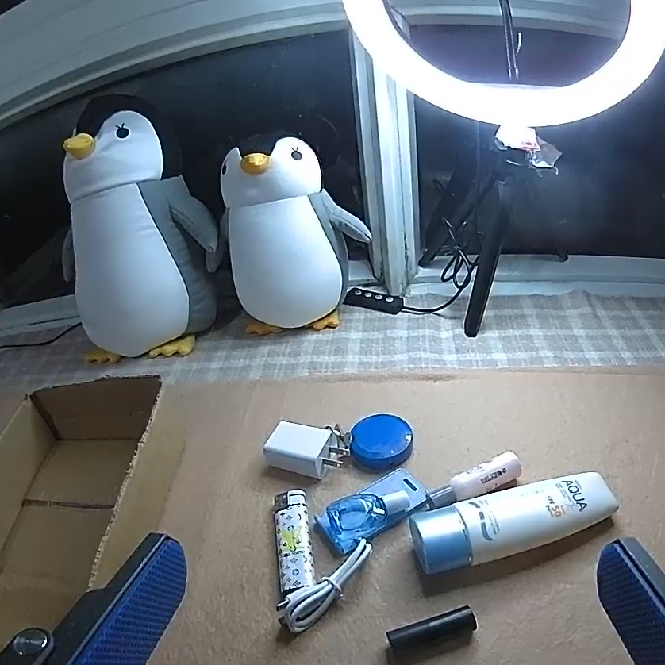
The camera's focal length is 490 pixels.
To approach the white charger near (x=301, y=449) from the side away from the white bottle near (x=513, y=520), do I come in from the right or left, in the camera view? Left.
Along the image's horizontal, which way should someone push the white bottle near (x=513, y=520) to move it toward the white charger, right or left? Left.
If the hand sits mid-frame, which side of it, right or left, has more room to spare because of the brown cardboard box near (x=71, y=485)? Right.
